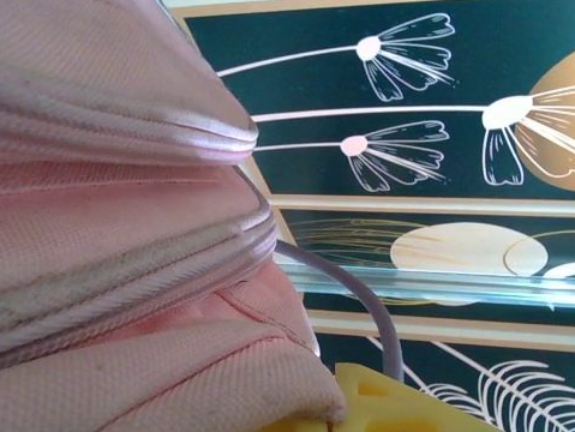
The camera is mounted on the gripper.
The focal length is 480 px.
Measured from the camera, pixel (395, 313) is 862 millimetres away.
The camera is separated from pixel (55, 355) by 65 millimetres.
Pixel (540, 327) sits 784 millimetres from the camera.
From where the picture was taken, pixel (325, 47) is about 438 millimetres away.
